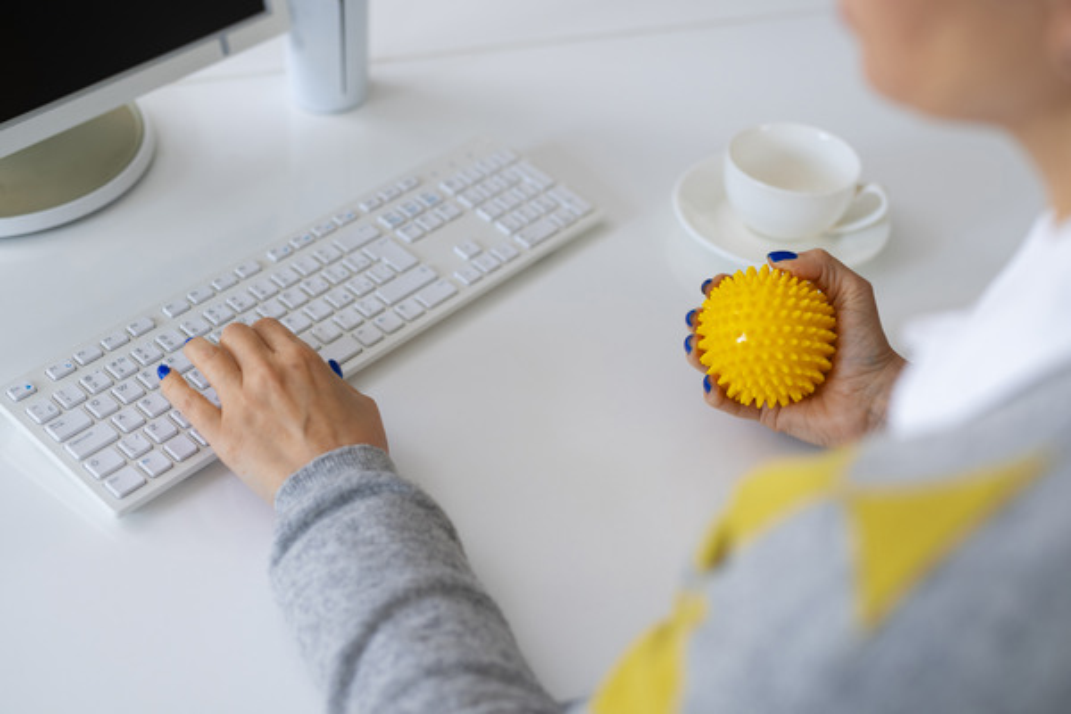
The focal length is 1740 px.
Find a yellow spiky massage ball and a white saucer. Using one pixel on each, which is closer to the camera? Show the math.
Yellow spiky massage ball: pixel (766, 336), depth ~ 103.0 cm
White saucer: pixel (743, 240), depth ~ 119.7 cm
Comparison: 103.0 < 119.7
Closer to the camera: yellow spiky massage ball
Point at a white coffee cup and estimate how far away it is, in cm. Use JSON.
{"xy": [797, 182], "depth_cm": 121.5}
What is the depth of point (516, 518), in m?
1.02
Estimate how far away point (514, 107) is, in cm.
131.2
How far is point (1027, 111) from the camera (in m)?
0.79
